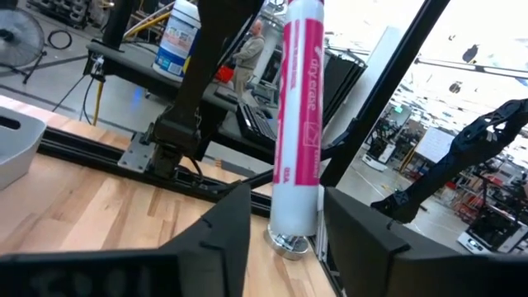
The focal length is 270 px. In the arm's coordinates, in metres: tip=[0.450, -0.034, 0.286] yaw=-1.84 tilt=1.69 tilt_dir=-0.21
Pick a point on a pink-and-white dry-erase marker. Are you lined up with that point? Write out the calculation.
Pink-and-white dry-erase marker: pixel (298, 124)
Where the gripper would land, going straight down: (291, 197)
Offset right in the picture ≈ -0.009 m (as if seen from straight overhead; perspective puts the point's pixel right of the landing spot)
Offset up in the picture ≈ 0.007 m
Picture right, in the arm's axes = (cos(yaw), sin(yaw)) = (cos(-1.84), sin(-1.84)) = (-0.266, -0.964)
Picture up, in the arm's axes = (-sin(yaw), cos(yaw)) = (0.964, -0.266)
Move = offset right × picture right + offset up × picture up = -0.009 × (-0.266, -0.964) + 0.007 × (0.964, -0.266) = (0.009, 0.007) m
New position = tip + move = (0.450, -0.034) + (0.009, 0.007) = (0.459, -0.027) m
Length of the move = √(0.009² + 0.007²) = 0.011 m
Lined up (within 0.02 m)? 0.011 < 0.02, so yes
